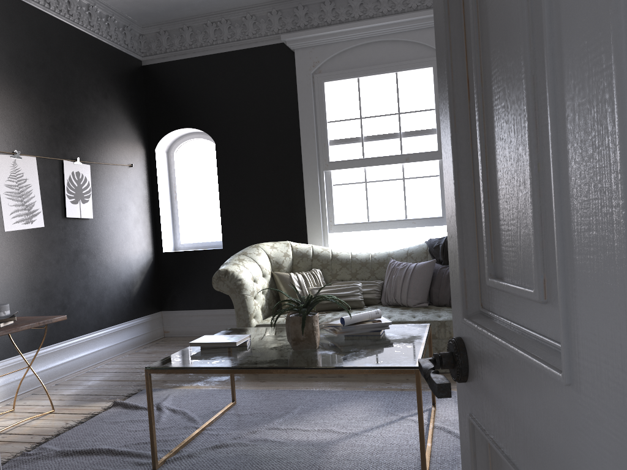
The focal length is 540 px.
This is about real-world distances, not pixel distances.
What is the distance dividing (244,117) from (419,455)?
4.76 meters

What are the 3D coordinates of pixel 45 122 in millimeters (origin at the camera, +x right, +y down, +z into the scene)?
(-2559, -1177, 5186)

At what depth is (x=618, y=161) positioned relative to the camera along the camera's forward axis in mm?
422

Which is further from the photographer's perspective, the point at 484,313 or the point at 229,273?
the point at 229,273

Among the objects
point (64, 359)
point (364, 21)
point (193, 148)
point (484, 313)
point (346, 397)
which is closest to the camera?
point (484, 313)

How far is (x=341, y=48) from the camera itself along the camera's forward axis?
6084mm

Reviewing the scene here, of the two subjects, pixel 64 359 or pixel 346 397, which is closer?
pixel 346 397

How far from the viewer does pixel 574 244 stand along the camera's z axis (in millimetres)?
514

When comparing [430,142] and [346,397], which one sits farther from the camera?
[430,142]

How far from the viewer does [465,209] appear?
2.95ft

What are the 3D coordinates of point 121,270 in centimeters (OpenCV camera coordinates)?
(-220, 28, 621)

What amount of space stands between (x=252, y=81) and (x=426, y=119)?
214 centimetres

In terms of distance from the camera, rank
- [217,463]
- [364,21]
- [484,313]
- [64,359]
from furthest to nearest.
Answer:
[364,21] > [64,359] > [217,463] > [484,313]

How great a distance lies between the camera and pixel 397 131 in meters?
6.03

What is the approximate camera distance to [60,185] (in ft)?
17.5

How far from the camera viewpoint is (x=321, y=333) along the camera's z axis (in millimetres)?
3500

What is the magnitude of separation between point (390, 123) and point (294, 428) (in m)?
3.78

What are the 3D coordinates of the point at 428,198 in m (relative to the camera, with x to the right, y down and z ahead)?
(1.28, -0.52, 6.02)

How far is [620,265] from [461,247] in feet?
1.53

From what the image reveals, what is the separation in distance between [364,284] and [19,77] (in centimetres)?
374

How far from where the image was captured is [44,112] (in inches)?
204

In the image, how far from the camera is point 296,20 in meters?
6.30

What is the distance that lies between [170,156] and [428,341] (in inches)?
190
